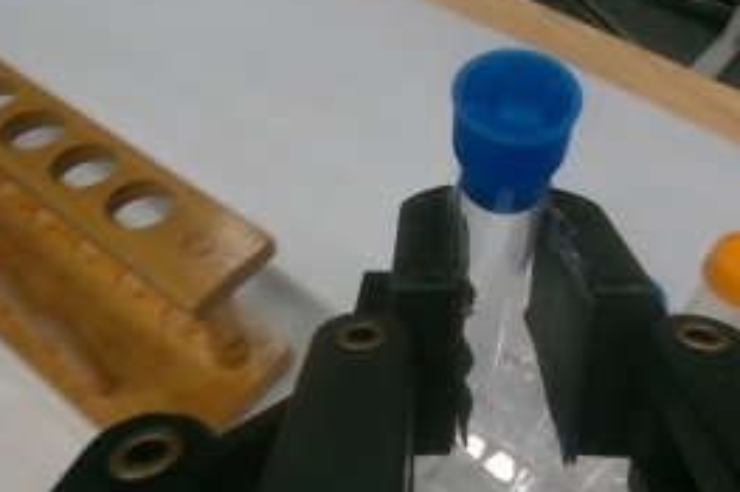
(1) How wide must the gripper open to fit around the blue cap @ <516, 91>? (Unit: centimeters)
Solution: 1.3 centimeters
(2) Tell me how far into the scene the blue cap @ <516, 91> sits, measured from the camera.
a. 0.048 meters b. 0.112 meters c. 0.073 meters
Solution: c
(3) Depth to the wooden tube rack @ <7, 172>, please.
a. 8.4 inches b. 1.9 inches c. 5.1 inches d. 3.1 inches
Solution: a
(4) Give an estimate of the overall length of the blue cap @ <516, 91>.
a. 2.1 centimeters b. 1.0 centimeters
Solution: a
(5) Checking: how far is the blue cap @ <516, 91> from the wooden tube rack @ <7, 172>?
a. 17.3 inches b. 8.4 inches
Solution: b
